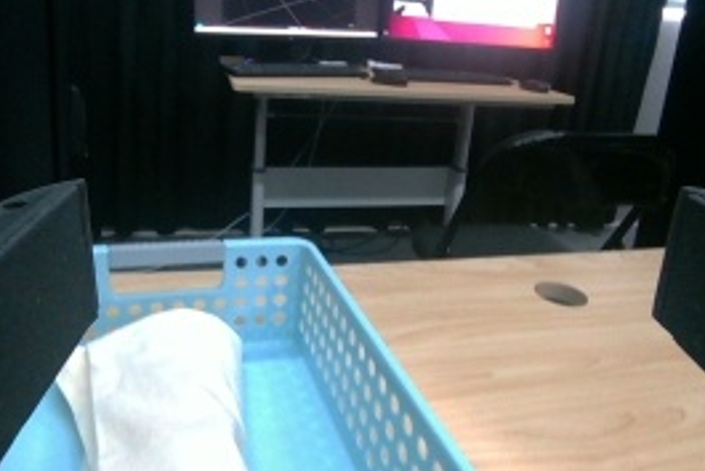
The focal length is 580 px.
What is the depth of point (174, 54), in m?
2.104
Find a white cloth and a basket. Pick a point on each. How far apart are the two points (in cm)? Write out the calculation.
White cloth: pixel (150, 381), depth ≈ 31.4 cm
Basket: pixel (339, 416), depth ≈ 35.3 cm
Offset across the image ≈ 11.1 cm
Depth offset = 35.3 - 31.4 = 3.9 cm
Straight-line distance = sqrt(offset across the image^2 + depth offset^2) = sqrt(11.1^2 + 3.9^2) = 11.8 cm
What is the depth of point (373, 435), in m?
0.307
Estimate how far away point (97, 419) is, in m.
0.298
